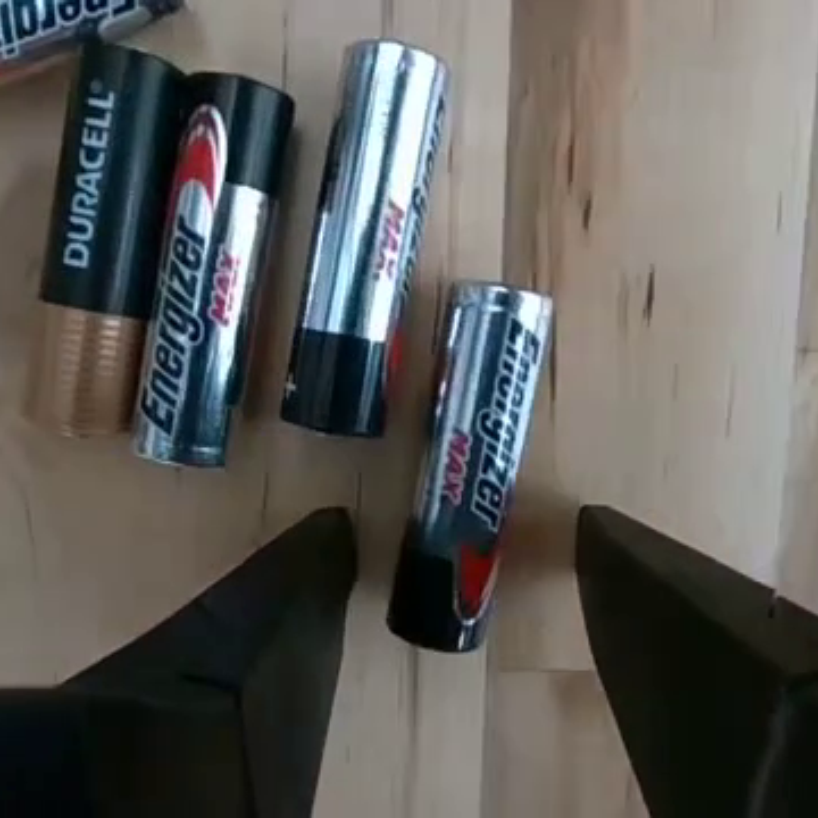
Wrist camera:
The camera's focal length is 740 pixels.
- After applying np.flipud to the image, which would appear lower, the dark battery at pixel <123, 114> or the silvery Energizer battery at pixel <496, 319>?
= the dark battery
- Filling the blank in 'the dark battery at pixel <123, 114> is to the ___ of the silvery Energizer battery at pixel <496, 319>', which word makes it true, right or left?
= left
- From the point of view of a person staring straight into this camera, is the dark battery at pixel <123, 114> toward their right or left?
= right
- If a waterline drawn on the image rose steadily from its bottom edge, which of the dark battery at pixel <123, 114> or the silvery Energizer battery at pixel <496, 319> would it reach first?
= the silvery Energizer battery
